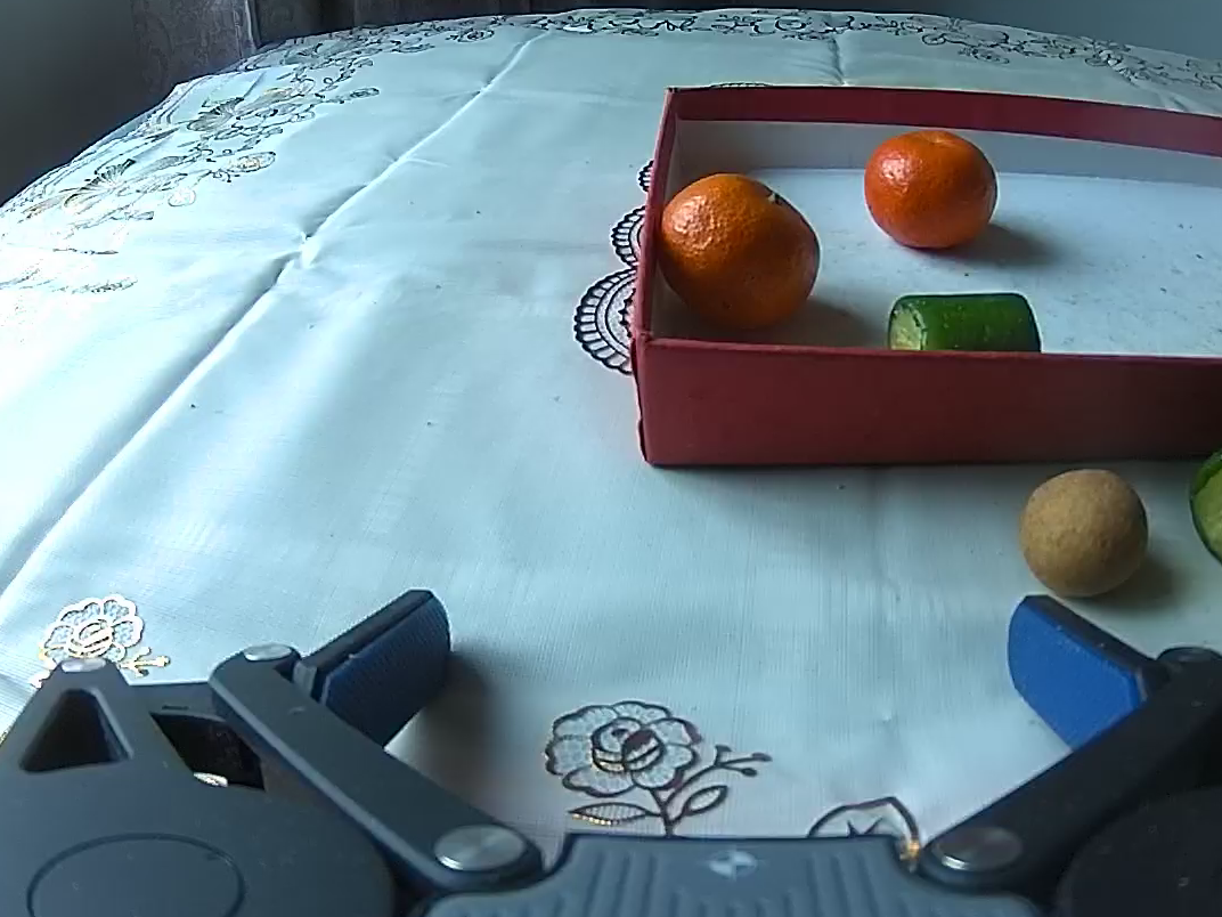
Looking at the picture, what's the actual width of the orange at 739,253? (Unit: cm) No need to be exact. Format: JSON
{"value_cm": 4}

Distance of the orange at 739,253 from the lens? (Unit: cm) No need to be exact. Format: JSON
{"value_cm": 22}

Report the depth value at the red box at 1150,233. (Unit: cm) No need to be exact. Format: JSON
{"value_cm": 30}

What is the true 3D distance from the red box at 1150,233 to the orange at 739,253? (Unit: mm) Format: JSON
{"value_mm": 185}

